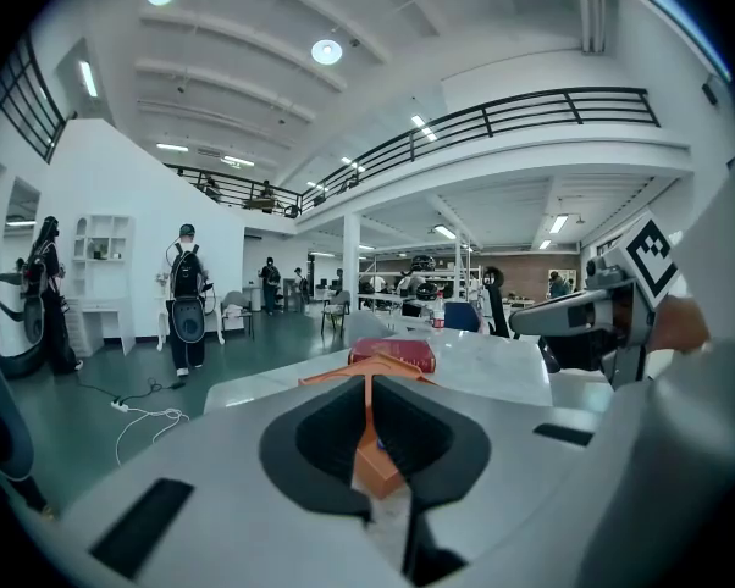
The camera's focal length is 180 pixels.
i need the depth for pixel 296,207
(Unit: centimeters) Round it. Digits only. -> 477
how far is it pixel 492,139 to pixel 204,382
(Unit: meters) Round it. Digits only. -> 4.10
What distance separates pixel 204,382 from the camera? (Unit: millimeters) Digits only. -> 1353
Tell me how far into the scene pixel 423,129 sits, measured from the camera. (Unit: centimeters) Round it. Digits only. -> 238
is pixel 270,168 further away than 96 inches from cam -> yes
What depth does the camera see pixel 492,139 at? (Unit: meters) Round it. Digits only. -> 1.53
